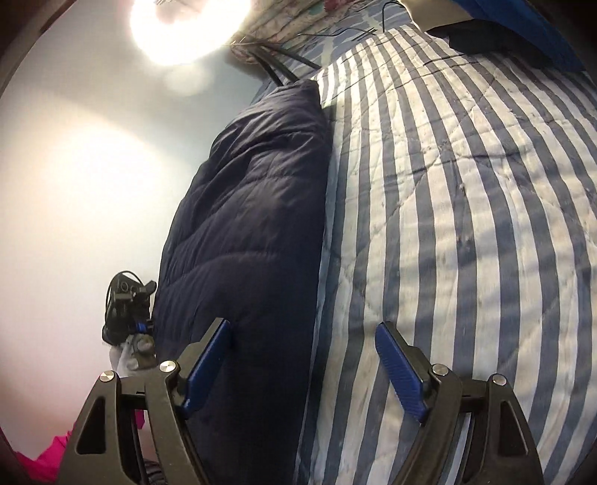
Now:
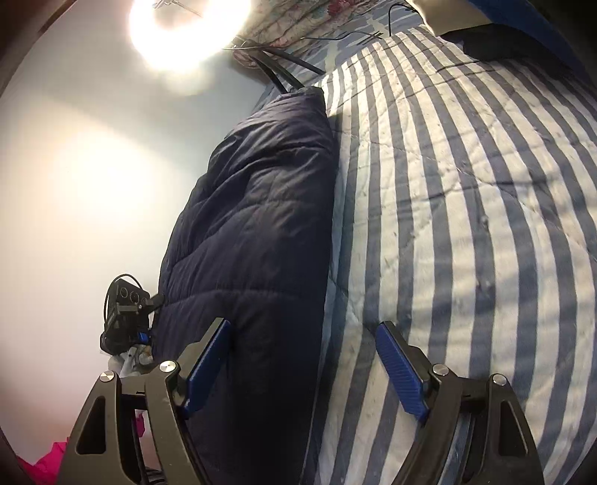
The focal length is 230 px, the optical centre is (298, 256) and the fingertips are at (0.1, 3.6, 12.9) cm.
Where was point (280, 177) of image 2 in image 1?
[278, 157]
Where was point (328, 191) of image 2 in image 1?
[322, 169]
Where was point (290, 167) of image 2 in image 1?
[287, 149]
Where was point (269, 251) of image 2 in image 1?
[268, 218]
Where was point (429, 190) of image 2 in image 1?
[412, 166]
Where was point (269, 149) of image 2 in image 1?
[268, 135]
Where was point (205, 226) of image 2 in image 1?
[208, 205]
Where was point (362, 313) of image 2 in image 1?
[352, 274]
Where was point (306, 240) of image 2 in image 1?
[301, 210]
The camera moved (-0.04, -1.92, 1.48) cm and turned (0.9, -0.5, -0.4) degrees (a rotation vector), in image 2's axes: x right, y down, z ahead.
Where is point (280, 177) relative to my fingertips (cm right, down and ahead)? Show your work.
In image 1: (278, 157)
Lens distortion: too large to triangulate
Estimated depth ≈ 16.7 cm
Right of the camera ≈ -1.3 cm
Down from the camera ≈ -6.0 cm
From the fingertips = (right, down, depth) − fingertips = (-1.3, -6.0, 16.7) − (0.1, 3.6, 12.9) = (-1.4, -9.6, 3.8) cm
Would the fingertips close on that exact spot? no
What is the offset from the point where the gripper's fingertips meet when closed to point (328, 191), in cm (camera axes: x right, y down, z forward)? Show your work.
In image 1: (322, 169)
Lens distortion: too large to triangulate
Estimated depth ≈ 16.7 cm
Right of the camera ≈ 2.3 cm
Down from the camera ≈ -4.9 cm
From the fingertips = (right, down, depth) − fingertips = (2.3, -4.9, 16.7) − (0.1, 3.6, 12.9) = (2.2, -8.5, 3.8) cm
Would the fingertips close on that exact spot? no
